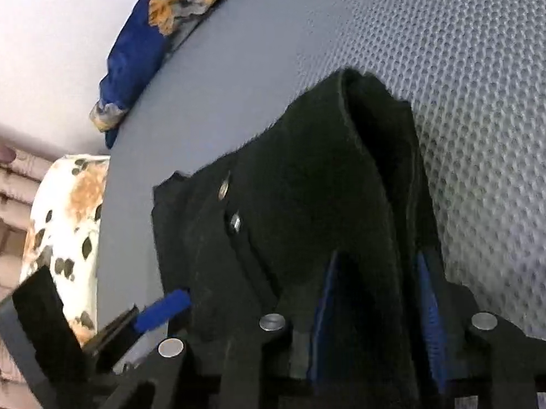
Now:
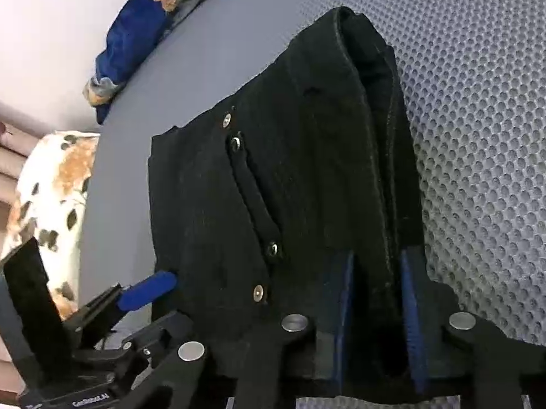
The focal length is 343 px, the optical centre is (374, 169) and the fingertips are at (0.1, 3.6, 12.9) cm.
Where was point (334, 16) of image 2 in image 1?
[338, 81]
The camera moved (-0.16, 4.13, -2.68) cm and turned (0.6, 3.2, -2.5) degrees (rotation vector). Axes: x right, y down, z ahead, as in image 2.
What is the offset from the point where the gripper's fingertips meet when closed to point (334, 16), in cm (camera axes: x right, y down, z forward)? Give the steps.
Same point in image 1: (338, 81)
Lens distortion: too large to triangulate
Depth by eye ≈ 15.9 cm
Right of the camera ≈ -2.0 cm
Down from the camera ≈ -7.7 cm
From the fingertips = (right, down, depth) - fingertips = (-2.0, -7.7, 15.9) - (0.1, 3.6, 12.9) = (-2.1, -11.3, 3.0) cm
Between the fingers? no
